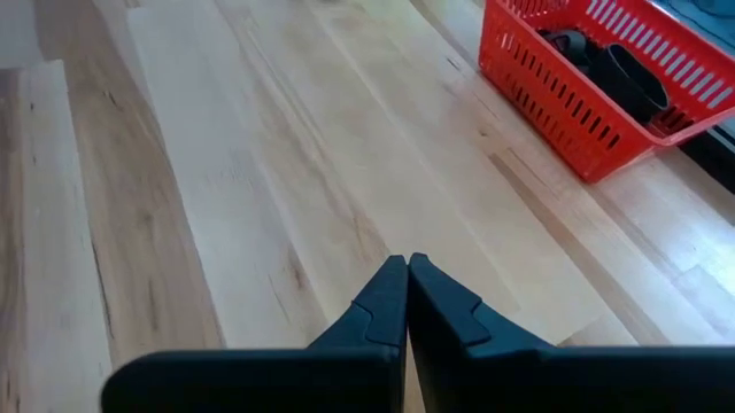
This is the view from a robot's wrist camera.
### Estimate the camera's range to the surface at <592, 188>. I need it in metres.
0.235 m

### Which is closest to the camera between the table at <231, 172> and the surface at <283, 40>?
the table at <231, 172>

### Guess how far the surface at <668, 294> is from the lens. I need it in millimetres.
201 mm

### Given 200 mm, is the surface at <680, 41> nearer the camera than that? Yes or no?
no

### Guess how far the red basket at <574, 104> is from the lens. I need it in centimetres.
21.6 cm

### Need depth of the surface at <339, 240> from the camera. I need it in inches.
7.7 in

